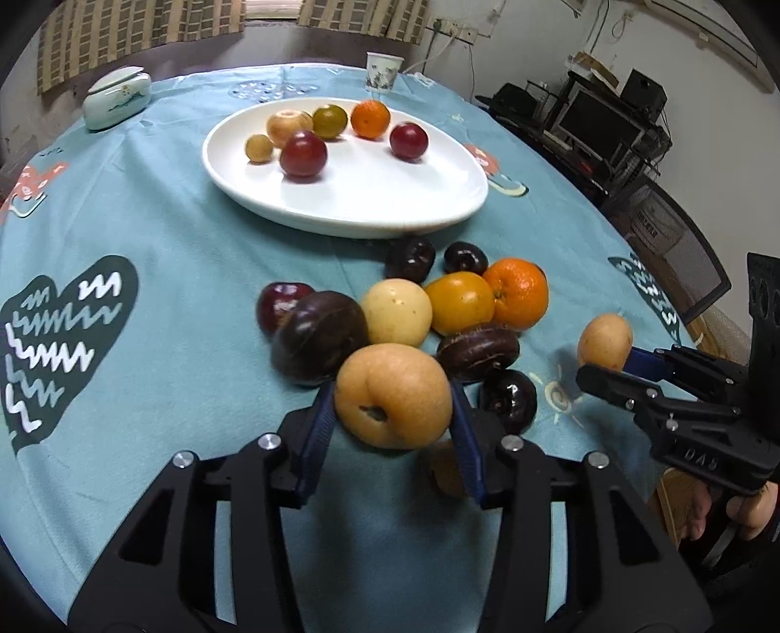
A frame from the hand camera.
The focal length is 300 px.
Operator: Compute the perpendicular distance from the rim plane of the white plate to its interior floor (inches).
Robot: 1.2
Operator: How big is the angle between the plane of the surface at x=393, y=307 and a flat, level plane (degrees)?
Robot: 20
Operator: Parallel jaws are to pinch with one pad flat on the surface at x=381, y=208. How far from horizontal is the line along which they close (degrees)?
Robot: 90
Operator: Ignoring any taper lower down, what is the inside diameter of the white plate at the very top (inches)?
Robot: 9.6
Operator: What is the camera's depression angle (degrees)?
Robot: 53
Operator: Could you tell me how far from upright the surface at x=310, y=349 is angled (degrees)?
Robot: 40
